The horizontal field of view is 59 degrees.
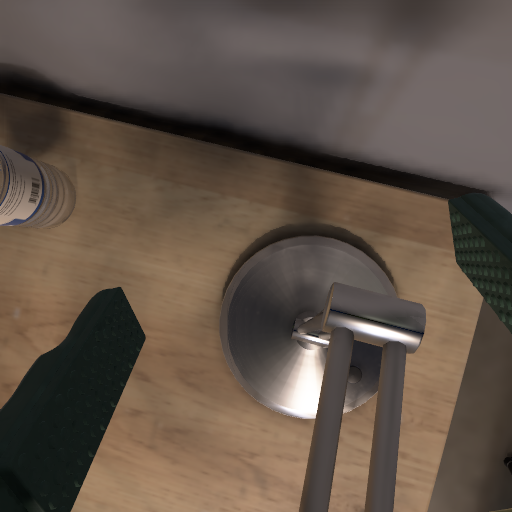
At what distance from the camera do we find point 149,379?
17.53 inches

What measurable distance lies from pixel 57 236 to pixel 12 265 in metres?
0.055

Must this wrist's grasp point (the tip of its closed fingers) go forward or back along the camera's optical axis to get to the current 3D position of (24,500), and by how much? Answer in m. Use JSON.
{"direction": "back", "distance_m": 0.054}

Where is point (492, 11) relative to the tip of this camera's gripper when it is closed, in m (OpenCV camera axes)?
(0.081, -0.099, 0.026)

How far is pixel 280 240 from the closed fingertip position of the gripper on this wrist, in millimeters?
291

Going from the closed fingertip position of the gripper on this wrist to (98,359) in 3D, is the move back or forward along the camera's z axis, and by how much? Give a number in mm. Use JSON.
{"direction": "back", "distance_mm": 19}

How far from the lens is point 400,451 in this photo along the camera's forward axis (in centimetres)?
42.7

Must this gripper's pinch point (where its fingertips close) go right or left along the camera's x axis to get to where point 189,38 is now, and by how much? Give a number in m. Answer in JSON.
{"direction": "left", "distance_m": 0.048}

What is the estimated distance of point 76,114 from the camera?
452 mm

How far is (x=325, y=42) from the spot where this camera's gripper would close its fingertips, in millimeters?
143

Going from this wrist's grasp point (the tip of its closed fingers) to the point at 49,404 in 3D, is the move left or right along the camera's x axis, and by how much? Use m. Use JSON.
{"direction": "left", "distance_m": 0.056}

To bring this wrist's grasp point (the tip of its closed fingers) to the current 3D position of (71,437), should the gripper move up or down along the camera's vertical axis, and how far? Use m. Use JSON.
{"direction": "down", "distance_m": 0.037}

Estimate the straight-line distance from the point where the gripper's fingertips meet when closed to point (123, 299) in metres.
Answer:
0.053

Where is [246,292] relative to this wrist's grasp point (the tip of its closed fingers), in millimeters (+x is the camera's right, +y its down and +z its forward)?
(-18, 27, 274)

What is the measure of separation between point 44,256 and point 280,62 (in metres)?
0.314

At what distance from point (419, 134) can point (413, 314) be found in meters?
0.218

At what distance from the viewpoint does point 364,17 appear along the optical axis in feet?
0.649

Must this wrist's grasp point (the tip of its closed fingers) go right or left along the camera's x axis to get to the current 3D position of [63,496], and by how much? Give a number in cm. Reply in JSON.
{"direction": "left", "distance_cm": 5.1}

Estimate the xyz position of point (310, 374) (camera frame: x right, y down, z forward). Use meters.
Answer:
(0.049, 0.108, 0.413)

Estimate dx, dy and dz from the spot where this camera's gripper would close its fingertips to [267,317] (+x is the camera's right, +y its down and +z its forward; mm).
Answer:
(2, 50, 270)
